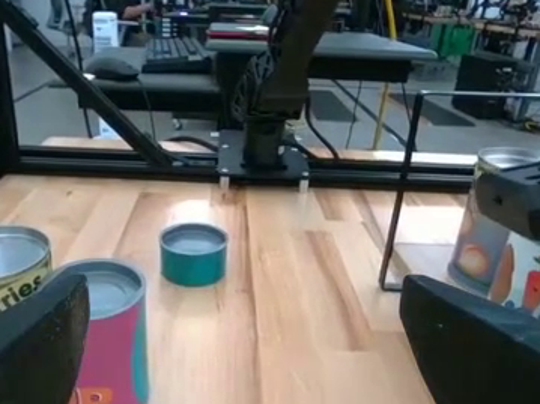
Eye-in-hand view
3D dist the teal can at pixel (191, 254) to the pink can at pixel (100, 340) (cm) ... 17
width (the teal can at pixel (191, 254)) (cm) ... 6
